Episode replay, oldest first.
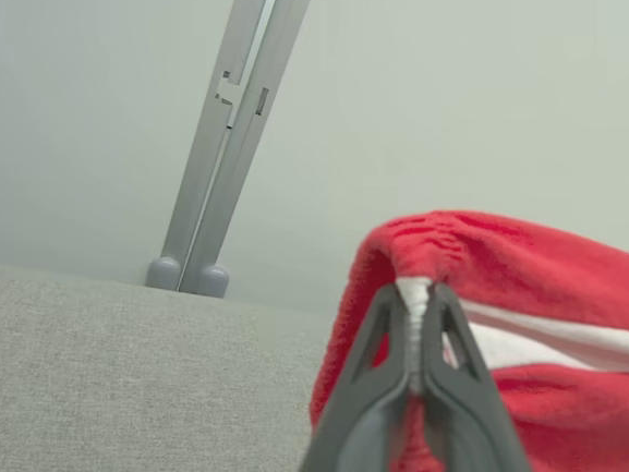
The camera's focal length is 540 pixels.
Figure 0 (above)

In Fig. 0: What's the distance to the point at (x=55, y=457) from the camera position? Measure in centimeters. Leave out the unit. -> 27.8
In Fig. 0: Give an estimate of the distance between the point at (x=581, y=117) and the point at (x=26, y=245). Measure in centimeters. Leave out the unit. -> 81.5
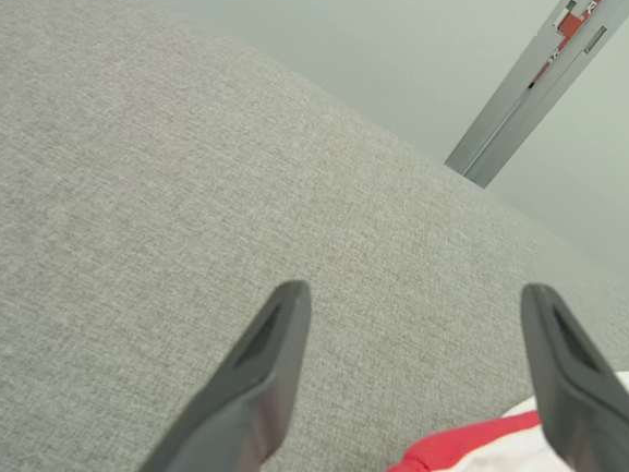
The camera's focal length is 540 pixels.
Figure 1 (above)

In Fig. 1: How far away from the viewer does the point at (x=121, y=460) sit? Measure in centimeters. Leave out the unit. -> 16.3
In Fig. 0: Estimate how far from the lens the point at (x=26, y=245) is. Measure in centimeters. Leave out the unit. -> 72.5
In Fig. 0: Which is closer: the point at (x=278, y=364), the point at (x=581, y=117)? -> point at (x=278, y=364)
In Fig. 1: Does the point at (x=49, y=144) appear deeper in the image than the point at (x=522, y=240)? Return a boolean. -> false
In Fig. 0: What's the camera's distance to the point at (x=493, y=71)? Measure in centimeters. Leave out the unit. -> 74.3
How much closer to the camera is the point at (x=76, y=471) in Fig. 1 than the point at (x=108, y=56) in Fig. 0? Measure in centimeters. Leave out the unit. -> 48.9
